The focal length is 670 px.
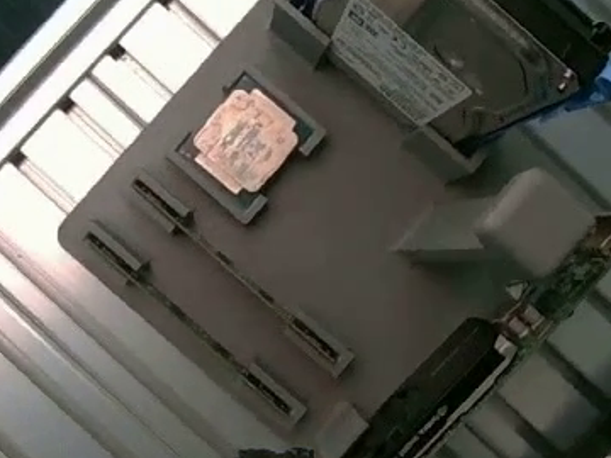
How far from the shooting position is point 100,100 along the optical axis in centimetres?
35.8

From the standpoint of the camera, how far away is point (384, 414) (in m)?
0.326

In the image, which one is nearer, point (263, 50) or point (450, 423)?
point (450, 423)

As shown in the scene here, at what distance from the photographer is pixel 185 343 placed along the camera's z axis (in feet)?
1.153

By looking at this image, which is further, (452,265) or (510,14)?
(452,265)

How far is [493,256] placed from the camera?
249 millimetres

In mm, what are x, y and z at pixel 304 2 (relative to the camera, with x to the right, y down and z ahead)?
(-1, -112, 334)

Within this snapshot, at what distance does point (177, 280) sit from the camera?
351 mm

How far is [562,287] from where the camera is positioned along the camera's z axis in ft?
1.020

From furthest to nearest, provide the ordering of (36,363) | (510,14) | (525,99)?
(36,363), (525,99), (510,14)

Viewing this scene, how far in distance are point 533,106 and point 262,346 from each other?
0.180m

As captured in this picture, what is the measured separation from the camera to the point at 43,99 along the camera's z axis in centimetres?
35.5

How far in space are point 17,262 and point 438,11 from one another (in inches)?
9.85

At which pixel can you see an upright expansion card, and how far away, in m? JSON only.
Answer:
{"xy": [457, 375], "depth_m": 0.295}

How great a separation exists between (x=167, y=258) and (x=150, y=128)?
0.070 meters

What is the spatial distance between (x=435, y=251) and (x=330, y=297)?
0.073 metres

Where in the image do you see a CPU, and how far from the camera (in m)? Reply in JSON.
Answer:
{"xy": [248, 138], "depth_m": 0.344}

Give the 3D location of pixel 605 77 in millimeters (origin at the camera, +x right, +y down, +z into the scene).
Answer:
(90, -46, 214)

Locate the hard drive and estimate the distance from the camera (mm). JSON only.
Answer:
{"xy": [438, 17], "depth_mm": 242}

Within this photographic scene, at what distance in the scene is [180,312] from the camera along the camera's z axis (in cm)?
35.0
